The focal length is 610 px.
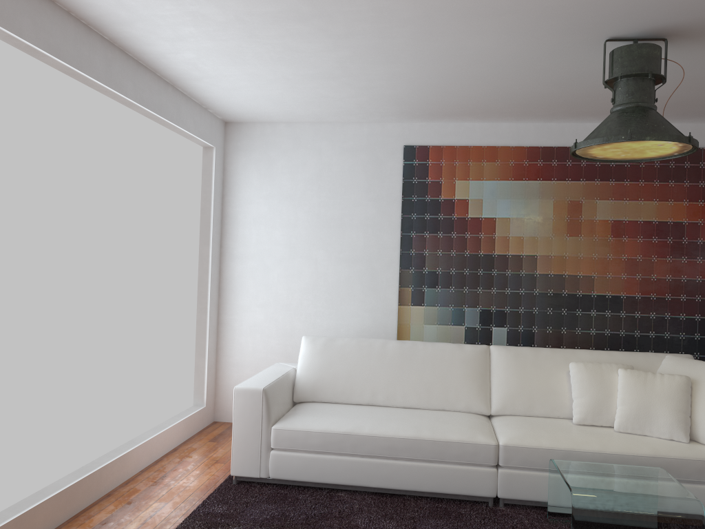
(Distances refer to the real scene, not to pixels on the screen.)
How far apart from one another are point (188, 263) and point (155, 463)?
2.89 meters

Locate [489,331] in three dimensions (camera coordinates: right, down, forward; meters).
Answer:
(1.07, 0.53, 4.79)

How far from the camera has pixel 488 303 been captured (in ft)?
15.7

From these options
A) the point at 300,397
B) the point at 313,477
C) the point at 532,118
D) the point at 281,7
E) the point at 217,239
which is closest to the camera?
the point at 281,7

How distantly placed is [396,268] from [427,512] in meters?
2.09

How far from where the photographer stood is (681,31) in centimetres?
291

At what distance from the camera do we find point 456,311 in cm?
483

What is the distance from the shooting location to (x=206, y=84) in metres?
4.05

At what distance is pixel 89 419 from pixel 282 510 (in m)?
3.46

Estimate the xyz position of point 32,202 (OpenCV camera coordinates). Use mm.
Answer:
(-3197, -616, 6104)

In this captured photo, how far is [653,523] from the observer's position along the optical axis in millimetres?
2654

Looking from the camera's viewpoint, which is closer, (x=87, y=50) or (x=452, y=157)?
(x=87, y=50)

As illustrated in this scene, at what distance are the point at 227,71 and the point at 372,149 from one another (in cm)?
152

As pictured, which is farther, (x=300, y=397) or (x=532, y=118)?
(x=532, y=118)

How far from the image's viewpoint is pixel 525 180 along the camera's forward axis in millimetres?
4769

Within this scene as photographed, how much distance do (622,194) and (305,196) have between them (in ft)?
8.12

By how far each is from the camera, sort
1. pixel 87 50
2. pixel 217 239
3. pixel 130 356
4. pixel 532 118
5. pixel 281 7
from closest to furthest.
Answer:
1. pixel 281 7
2. pixel 87 50
3. pixel 532 118
4. pixel 217 239
5. pixel 130 356

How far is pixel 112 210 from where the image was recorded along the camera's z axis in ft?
20.9

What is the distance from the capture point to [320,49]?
3.33 meters

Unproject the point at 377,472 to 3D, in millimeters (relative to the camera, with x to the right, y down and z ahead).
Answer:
(143, 1180, 3472)

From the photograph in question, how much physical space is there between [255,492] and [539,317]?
99.5 inches

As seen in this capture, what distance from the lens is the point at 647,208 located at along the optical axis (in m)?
4.64

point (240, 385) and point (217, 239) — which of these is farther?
point (217, 239)
